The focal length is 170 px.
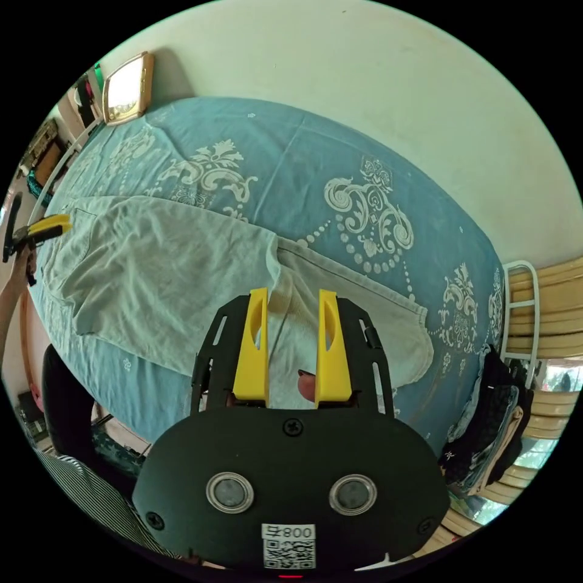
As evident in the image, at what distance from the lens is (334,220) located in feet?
1.112

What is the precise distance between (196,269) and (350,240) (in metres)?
0.315

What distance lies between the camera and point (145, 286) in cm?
25.2

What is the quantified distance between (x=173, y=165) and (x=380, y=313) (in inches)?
24.40

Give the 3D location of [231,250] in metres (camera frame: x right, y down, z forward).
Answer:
(-0.117, -0.084, 0.293)

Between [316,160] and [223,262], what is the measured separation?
34.6 centimetres

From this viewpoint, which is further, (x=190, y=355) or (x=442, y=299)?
(x=442, y=299)

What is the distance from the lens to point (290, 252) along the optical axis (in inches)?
12.18

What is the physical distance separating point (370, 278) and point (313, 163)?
12.52 inches

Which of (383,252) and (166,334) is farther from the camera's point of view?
(383,252)

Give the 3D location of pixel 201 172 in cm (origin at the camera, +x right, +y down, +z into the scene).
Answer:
(-22.1, -29.3, 30.2)

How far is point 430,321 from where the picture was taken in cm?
35.9

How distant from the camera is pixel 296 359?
0.966 feet

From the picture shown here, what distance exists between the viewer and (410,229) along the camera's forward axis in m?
0.376

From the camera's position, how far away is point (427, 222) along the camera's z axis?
1.292ft

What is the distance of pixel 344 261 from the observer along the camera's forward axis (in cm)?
33.2

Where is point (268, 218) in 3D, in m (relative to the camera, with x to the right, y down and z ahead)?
(-0.052, -0.155, 0.318)

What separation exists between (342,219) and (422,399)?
0.521 meters

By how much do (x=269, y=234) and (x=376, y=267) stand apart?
0.236 m

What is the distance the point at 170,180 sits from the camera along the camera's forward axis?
0.288 meters
